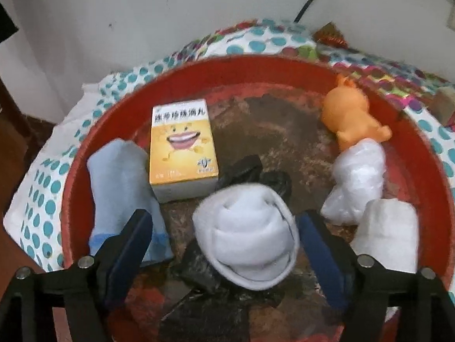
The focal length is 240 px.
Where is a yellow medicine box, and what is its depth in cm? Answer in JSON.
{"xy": [182, 154], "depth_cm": 18.0}
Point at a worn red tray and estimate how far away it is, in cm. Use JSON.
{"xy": [418, 174], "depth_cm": 17.9}
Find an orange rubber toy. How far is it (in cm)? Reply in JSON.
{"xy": [347, 118], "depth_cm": 19.1}
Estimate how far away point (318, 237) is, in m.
0.088
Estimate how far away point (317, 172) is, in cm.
20.3
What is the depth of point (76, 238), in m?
0.131
